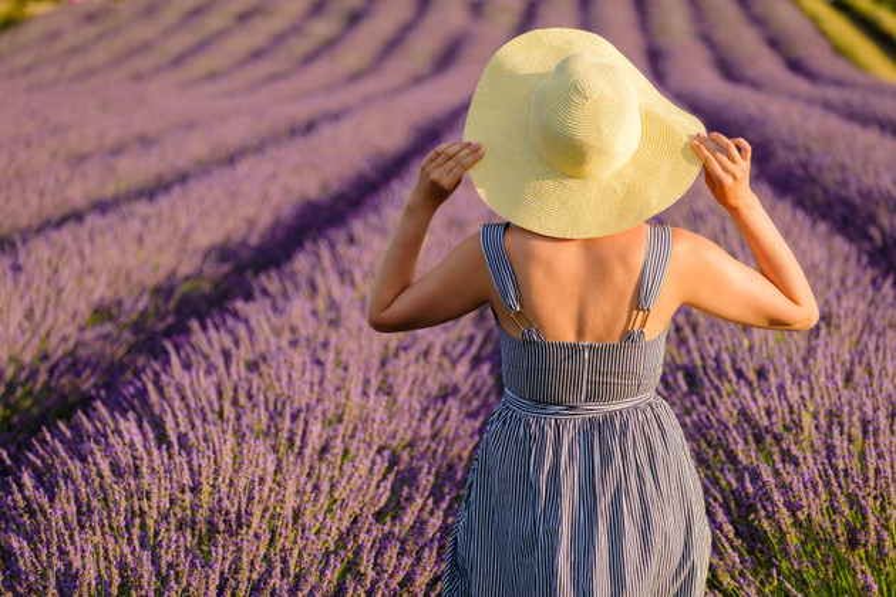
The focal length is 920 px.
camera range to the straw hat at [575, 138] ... 1.57 metres
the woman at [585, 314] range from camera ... 1.72 metres
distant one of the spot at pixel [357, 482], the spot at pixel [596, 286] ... the spot at pixel [357, 482]
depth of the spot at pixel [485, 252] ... 1.70 metres
